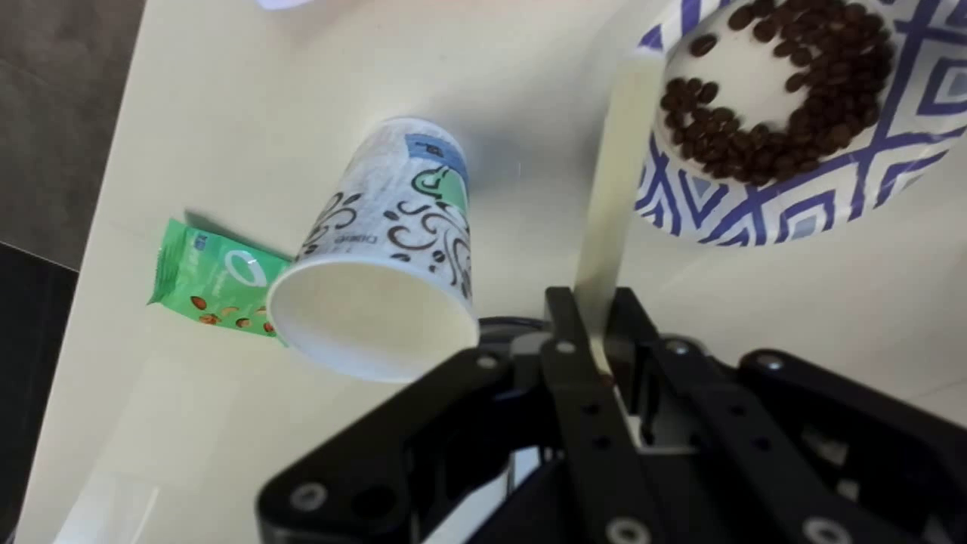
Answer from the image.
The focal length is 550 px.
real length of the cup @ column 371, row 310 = 5 in
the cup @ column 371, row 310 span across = 3 in
